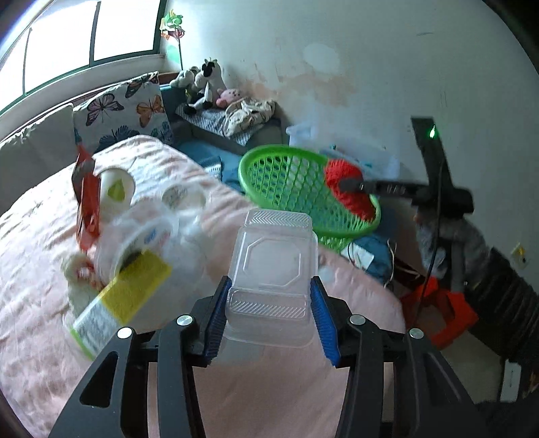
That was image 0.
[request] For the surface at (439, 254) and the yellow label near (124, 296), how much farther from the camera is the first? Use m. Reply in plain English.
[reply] From the camera, the surface at (439, 254) is more distant than the yellow label near (124, 296) by 0.08 metres.
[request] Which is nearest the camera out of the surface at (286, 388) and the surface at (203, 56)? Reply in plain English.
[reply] Comparing how far the surface at (286, 388) and the surface at (203, 56) are from the camera, the nearer is the surface at (286, 388).
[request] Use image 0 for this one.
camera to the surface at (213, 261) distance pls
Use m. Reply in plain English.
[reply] The surface at (213, 261) sits 0.22 metres from the camera.
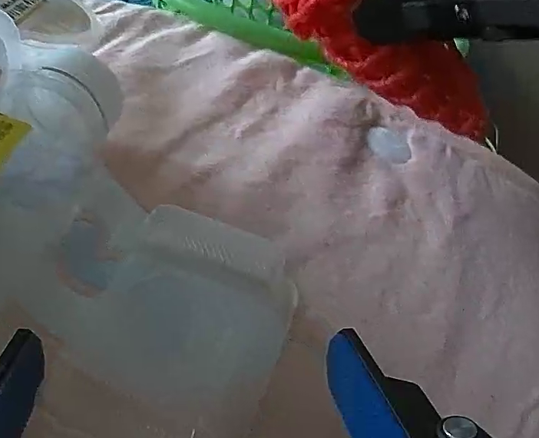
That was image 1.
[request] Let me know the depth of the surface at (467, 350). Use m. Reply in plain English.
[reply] The distance from the camera to the surface at (467, 350) comes out to 0.16 metres.
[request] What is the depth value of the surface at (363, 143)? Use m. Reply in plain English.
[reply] From the viewpoint of this photo, the surface at (363, 143) is 0.21 metres away.
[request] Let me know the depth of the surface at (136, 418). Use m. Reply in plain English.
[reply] The distance from the camera to the surface at (136, 418) comes out to 0.12 metres.
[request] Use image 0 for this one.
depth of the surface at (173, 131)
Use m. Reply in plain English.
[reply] The distance from the camera to the surface at (173, 131) is 1.13 metres.
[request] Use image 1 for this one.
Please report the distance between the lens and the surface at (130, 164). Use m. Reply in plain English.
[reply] The depth of the surface at (130, 164) is 0.18 metres.
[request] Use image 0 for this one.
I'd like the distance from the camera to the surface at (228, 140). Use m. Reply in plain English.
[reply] The surface at (228, 140) sits 1.05 metres from the camera.
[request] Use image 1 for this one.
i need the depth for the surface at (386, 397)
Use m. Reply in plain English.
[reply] The surface at (386, 397) is at a depth of 0.09 metres.
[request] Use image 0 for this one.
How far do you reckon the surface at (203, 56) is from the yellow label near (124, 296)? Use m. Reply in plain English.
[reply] The vector from the surface at (203, 56) to the yellow label near (124, 296) has a length of 1.60 metres.
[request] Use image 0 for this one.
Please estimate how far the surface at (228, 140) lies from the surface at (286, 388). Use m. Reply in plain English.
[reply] The distance of the surface at (228, 140) from the surface at (286, 388) is about 1.10 metres.
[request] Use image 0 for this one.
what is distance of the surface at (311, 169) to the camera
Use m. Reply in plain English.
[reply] Along the camera's viewing axis, the surface at (311, 169) is 0.48 metres out.
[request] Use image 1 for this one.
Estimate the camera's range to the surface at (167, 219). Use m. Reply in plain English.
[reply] The z-distance from the camera to the surface at (167, 219) is 0.17 metres.
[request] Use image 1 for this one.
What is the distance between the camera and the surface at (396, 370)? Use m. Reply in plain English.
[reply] The distance between the lens and the surface at (396, 370) is 0.15 metres.
